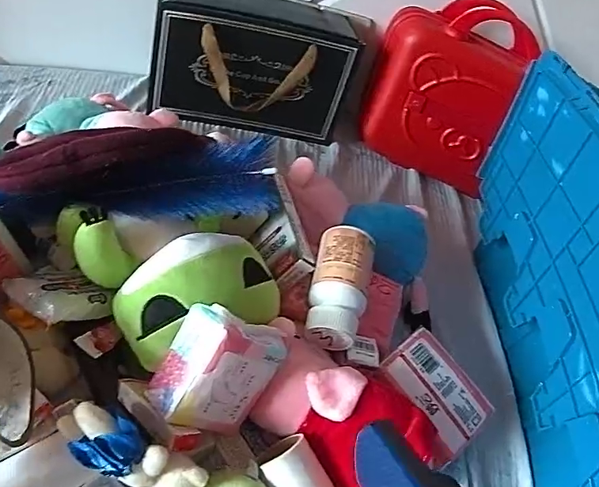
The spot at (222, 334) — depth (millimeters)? Somewhere near 309 millimeters.
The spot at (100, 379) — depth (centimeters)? Somewhere near 36.3 centimeters.
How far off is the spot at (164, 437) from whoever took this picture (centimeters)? Roughly 30.2 centimeters from the viewpoint.
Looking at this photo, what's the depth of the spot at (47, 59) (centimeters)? Close to 70.5 centimeters.
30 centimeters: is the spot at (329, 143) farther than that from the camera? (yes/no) Yes.
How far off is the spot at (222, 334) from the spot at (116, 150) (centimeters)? Estimated: 15.7 centimeters.
